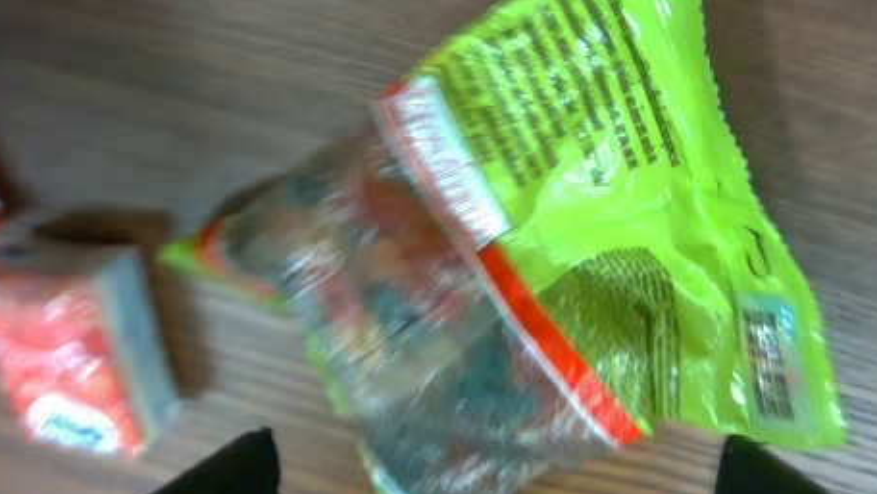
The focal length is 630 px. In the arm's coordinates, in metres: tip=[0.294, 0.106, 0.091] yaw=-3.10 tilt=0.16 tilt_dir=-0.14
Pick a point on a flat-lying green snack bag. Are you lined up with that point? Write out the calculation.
Flat-lying green snack bag: pixel (560, 139)
Going straight down, the gripper lands at: (540, 265)
Error right in the image ≈ 0.003 m
Error up in the image ≈ 0.033 m
Image right, in the arm's axes = (cos(yaw), sin(yaw)) = (cos(-3.10), sin(-3.10)) = (-0.999, -0.042)
Image up, in the arm's axes = (-sin(yaw), cos(yaw)) = (0.042, -0.999)
Move = error right × image right + error up × image up = 0.003 × (-0.999, -0.042) + 0.033 × (0.042, -0.999) = (-0.002, -0.033) m
New position = tip + move = (0.294, 0.106) + (-0.002, -0.033) = (0.292, 0.073) m
Distance to move = √((-0.002)² + (-0.033)²) = 0.033 m
Lined up (within 0.02 m)? 0.033 ≥ 0.02, so no
